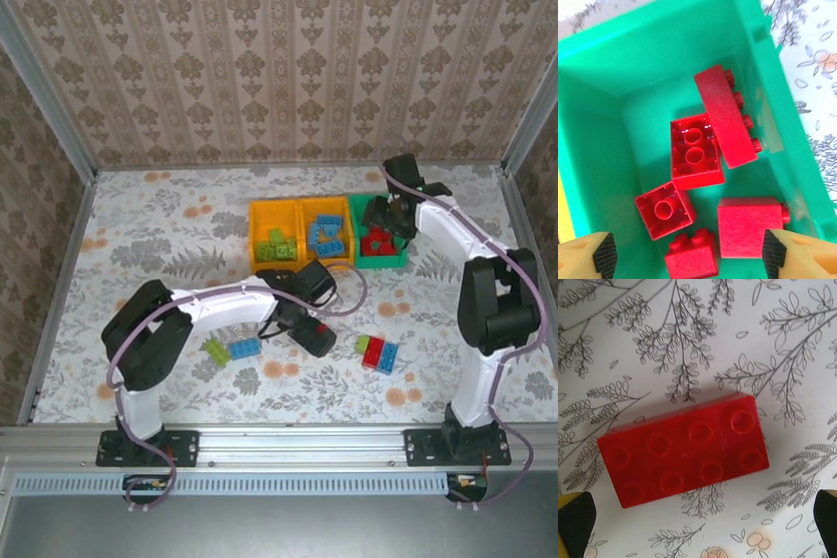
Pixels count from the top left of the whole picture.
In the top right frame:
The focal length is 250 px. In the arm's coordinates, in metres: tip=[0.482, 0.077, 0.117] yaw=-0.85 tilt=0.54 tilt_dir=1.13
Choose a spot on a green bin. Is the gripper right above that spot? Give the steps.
Green bin: at (581, 153)
Going straight down, the gripper lands at: (715, 204)
Offset right in the image ≈ -0.067 m
Offset up in the image ≈ 0.036 m
Image right, in the arm's axes = (cos(yaw), sin(yaw)) = (cos(-0.85), sin(-0.85)) = (0.660, -0.751)
Image up, in the arm's axes = (-sin(yaw), cos(yaw)) = (0.751, 0.660)
Move = offset right × image right + offset up × image up = -0.067 × (0.660, -0.751) + 0.036 × (0.751, 0.660) = (-0.017, 0.074) m
Target = tip + move = (0.482, 0.077) + (-0.017, 0.074) = (0.465, 0.151) m
Length of the move = √((-0.017)² + 0.074²) = 0.076 m
Lined up (within 0.02 m)? 0.076 ≥ 0.02, so no
